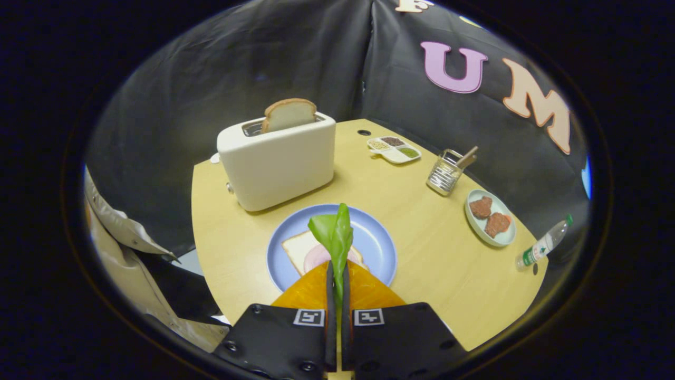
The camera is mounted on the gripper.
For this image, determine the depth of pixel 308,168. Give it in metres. 0.323m.
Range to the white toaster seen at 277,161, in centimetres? 26.6cm.
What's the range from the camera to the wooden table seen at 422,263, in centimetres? 27.2cm.
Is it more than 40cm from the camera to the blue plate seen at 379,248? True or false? False.
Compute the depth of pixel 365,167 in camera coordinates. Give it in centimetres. 47.9cm.
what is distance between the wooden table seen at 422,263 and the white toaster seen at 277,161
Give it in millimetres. 328mm.
